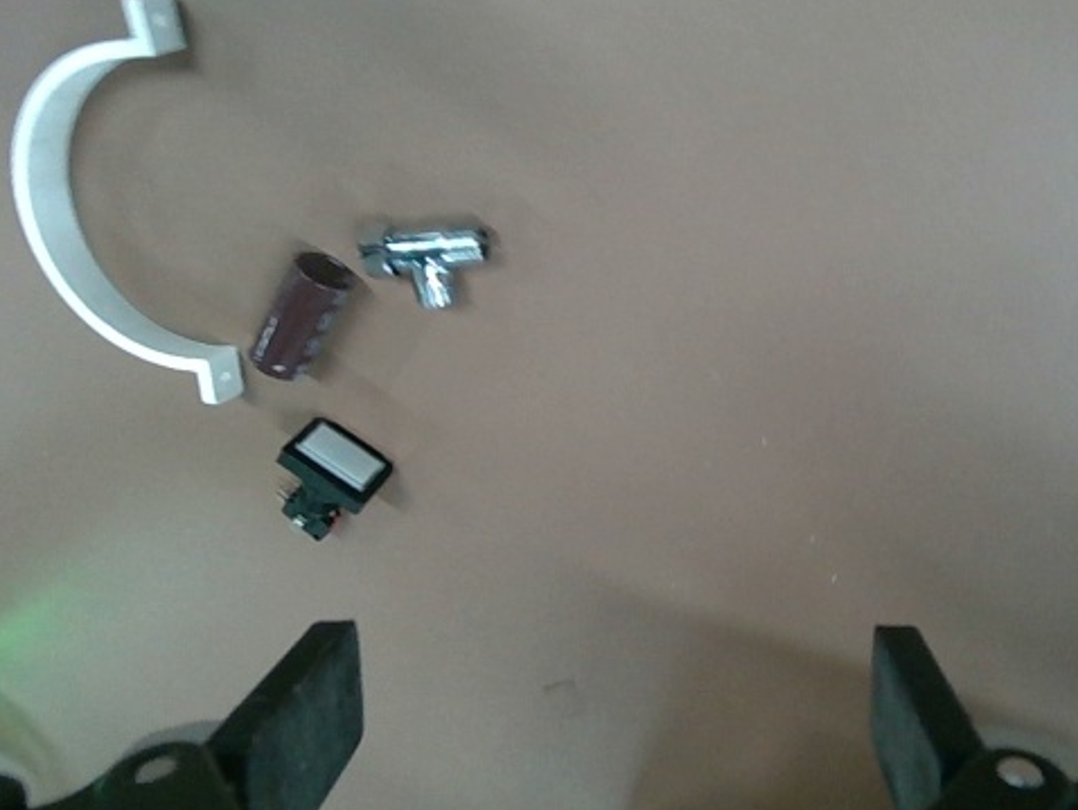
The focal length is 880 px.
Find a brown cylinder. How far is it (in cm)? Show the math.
Location: (305, 314)
Edges: (271, 377), (331, 258)
Apparent span = sqrt((331 - 271)^2 + (377 - 258)^2) = 133 px
Real span ≈ 6.7 cm
Depth = focal length * real span / apparent span = 880 * 6.7 / 133 = 44.3 cm
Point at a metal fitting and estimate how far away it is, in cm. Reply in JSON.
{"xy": [434, 258], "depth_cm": 40.9}
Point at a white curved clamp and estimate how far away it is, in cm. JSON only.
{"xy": [68, 229], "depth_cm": 44.8}
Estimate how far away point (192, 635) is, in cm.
53.3
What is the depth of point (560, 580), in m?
0.480
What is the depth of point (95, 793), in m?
0.106
